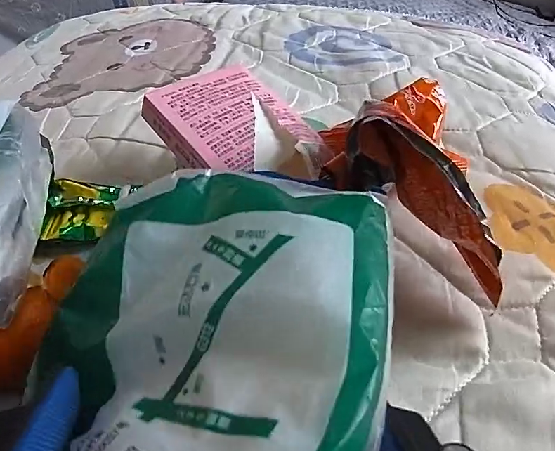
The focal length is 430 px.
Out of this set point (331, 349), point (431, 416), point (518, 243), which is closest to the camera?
point (331, 349)

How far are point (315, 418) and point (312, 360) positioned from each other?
0.01 metres

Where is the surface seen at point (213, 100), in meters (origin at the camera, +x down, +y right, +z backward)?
(-0.064, -0.031, -0.213)

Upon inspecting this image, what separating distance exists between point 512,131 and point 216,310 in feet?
0.85

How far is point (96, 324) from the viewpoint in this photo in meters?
0.10

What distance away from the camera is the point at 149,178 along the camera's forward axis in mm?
243

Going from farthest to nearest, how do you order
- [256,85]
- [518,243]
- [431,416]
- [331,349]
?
[256,85] > [518,243] > [431,416] > [331,349]

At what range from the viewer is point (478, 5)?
118.7 centimetres

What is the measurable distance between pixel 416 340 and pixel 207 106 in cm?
14.6

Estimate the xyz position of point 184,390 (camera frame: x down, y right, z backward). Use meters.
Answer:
(0.033, -0.018, -0.082)

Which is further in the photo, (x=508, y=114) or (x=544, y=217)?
(x=508, y=114)

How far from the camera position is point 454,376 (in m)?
0.14

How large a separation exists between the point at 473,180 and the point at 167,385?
204 millimetres

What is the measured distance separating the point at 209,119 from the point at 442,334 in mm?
142

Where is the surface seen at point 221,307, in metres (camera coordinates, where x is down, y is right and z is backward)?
(0.017, -0.012, -0.090)

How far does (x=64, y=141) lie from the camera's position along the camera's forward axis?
0.921ft

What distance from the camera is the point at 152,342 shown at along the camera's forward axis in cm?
8.9

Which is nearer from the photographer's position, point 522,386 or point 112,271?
point 112,271

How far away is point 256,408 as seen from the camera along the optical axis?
77 millimetres

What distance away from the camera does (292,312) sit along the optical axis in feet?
0.29

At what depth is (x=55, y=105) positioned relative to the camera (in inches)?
12.79

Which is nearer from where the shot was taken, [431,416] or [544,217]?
[431,416]
